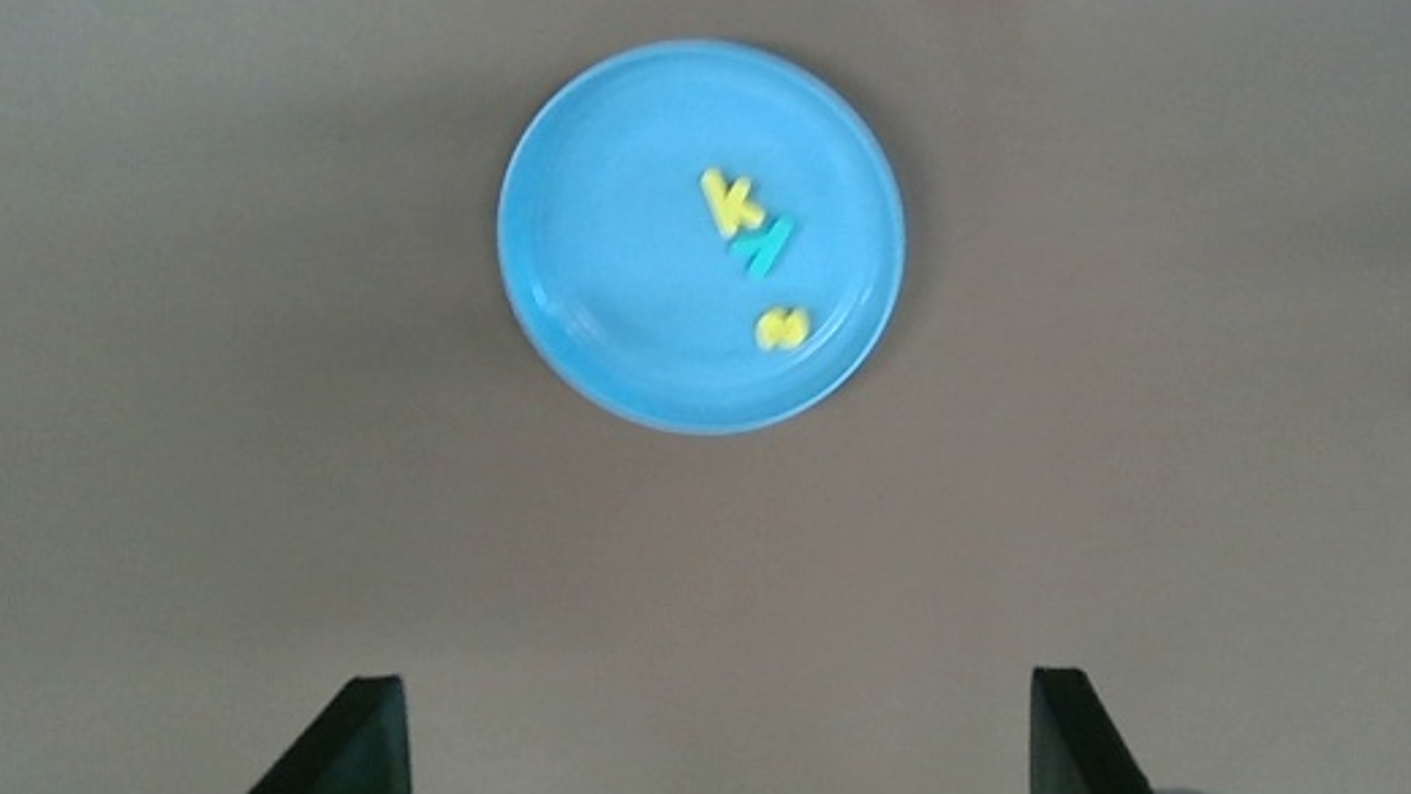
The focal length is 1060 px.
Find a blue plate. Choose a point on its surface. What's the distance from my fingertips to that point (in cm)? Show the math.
Where the fingertips would meet: at (725, 690), depth ≈ 16.4 cm
Blue plate: at (640, 300), depth ≈ 54.5 cm
Forward = object depth − fingertip depth = 54.5 − 16.4 = 38.1 cm
Right of the fingertips ≈ -6.8 cm
Down from the fingertips ≈ -5.8 cm
Distance = √(forward² + right² + down²) = √(38.1² + (-6.8)² + (-5.8)²) = 39.1 cm
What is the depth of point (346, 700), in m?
0.14
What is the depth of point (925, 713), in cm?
63.1
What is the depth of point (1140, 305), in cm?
54.0
